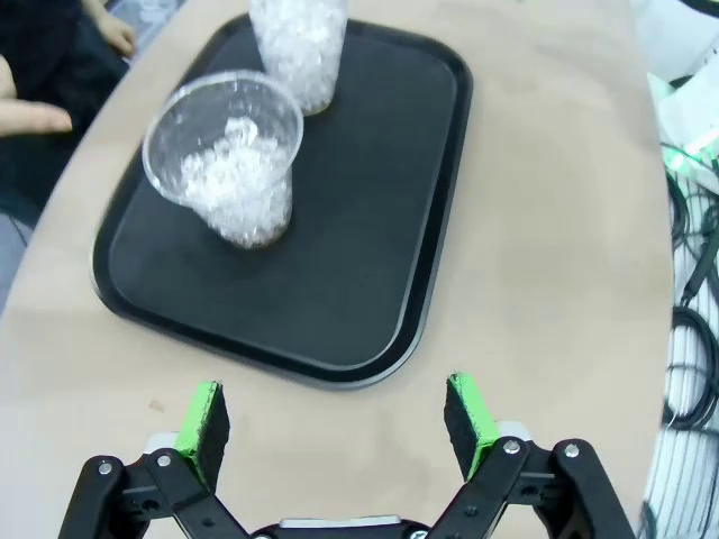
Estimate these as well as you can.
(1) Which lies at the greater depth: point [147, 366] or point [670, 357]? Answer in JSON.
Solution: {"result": "point [670, 357]"}
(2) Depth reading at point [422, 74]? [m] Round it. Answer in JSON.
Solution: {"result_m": 0.35}
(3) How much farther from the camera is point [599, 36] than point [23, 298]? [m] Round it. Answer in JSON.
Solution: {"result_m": 0.14}
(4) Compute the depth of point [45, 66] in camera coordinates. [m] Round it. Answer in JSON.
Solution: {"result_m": 0.36}
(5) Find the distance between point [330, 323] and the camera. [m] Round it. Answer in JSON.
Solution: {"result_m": 0.27}
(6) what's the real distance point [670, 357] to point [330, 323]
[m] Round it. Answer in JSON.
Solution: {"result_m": 0.46}
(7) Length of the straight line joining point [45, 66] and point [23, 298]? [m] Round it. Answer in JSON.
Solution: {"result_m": 0.32}
